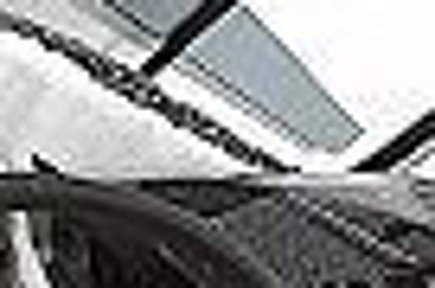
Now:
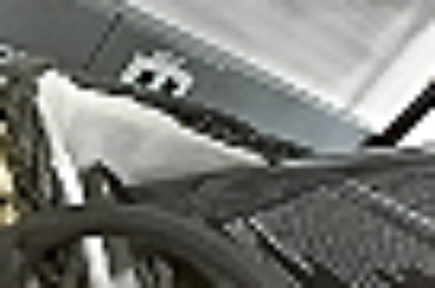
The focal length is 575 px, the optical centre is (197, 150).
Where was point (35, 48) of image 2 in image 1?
out of view
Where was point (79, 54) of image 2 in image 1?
out of view
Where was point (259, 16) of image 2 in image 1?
out of view
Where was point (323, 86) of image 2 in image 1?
out of view
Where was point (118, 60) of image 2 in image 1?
out of view
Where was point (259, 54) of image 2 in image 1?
out of view
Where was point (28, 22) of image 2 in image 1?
out of view
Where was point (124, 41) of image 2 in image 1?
out of view
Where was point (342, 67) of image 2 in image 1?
out of view
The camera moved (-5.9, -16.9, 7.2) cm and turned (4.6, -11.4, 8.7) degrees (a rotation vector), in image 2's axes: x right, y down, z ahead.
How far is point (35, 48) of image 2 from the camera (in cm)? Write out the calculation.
Match in image 1: out of view, so can't triangulate
Depth ≈ 41.5 cm
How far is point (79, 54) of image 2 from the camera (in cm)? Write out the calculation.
Match in image 1: out of view, so can't triangulate
Depth ≈ 43.7 cm
